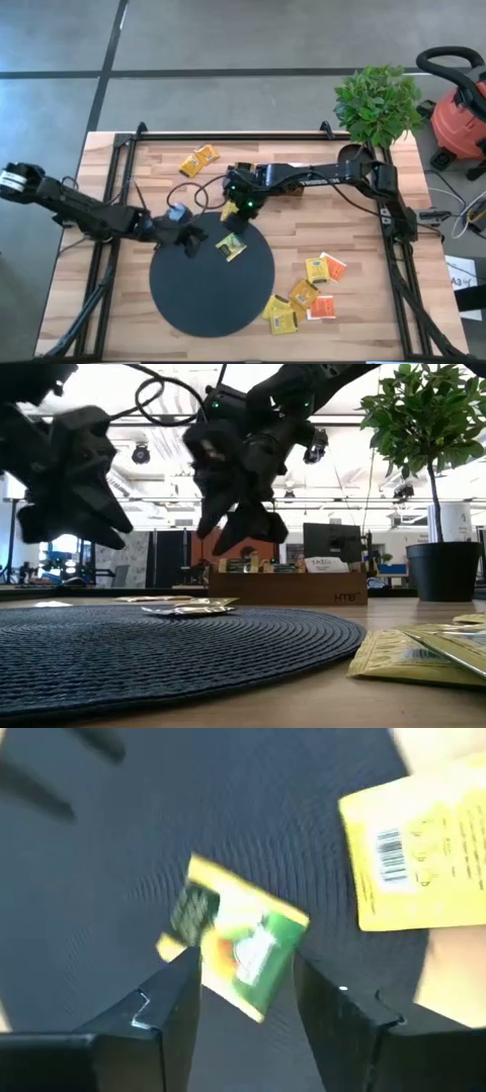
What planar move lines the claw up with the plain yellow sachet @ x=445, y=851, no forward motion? 7.9 centimetres to the right; 3.1 centimetres up.
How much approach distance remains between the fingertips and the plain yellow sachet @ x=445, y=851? Approximately 3.4 centimetres.
